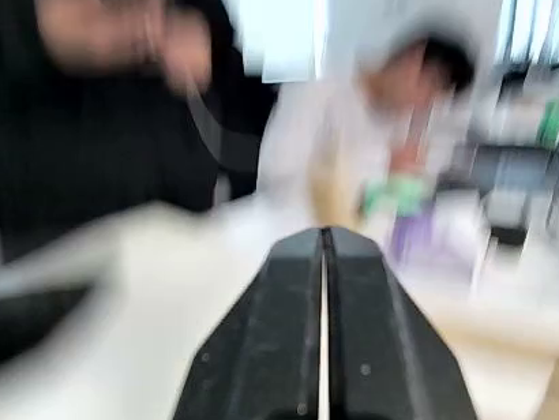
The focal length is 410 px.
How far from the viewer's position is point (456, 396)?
0.05 metres

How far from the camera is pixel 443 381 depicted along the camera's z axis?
5.5 cm

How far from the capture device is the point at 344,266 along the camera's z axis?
0.07 meters

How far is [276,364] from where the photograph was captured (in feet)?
0.19

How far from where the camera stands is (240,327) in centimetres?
6.3

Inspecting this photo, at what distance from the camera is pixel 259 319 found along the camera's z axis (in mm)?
64

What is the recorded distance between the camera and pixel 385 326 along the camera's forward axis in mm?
61
